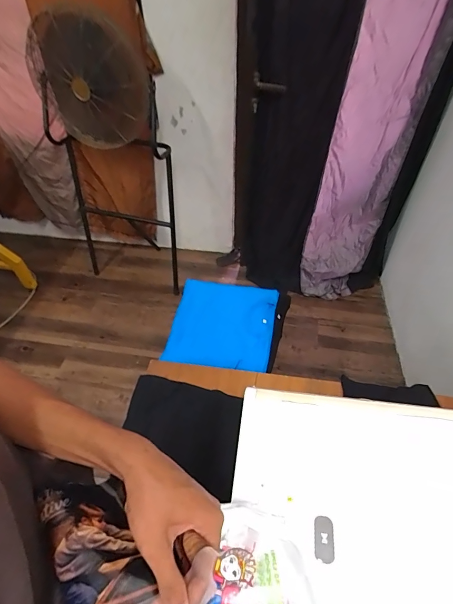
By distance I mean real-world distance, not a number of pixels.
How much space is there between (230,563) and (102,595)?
0.167 metres

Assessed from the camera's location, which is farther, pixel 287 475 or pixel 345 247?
pixel 345 247

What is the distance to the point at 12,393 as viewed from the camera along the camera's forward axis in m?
0.330

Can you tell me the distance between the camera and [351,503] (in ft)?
1.515

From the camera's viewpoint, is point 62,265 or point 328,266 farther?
point 62,265

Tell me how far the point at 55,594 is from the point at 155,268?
1892 millimetres

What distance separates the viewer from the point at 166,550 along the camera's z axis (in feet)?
0.965

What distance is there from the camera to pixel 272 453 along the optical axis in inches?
19.94

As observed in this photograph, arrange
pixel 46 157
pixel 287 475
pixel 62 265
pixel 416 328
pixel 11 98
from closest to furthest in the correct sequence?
pixel 287 475
pixel 11 98
pixel 46 157
pixel 416 328
pixel 62 265

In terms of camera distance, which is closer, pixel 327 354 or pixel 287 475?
pixel 287 475

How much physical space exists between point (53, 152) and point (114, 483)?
1791mm

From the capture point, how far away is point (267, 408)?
0.559m

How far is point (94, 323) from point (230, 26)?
1497 millimetres

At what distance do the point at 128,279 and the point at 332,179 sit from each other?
4.249 ft

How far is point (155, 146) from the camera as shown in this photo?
1.535 m

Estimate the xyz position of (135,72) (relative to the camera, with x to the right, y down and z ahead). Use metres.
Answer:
(-0.341, -0.861, 1.287)

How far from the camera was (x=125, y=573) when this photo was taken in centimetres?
29.8

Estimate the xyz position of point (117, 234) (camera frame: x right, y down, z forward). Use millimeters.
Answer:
(-695, -427, 2179)

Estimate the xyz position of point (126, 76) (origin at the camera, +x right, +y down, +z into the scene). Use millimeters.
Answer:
(-381, -861, 1307)

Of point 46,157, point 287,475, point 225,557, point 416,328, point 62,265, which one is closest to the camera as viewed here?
point 225,557

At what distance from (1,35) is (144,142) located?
25.94 inches

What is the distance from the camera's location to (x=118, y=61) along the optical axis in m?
1.287

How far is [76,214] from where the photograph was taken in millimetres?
2018
